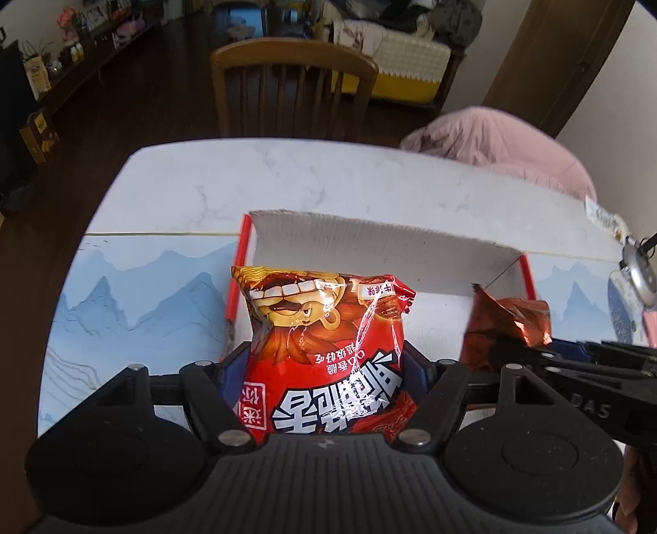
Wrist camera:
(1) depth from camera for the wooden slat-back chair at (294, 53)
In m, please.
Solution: 0.661
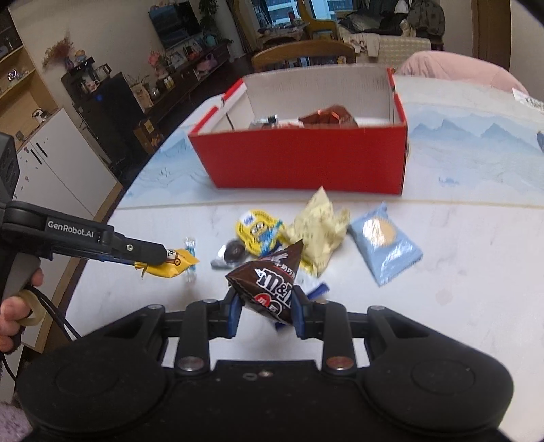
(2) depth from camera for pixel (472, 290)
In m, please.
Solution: 0.199
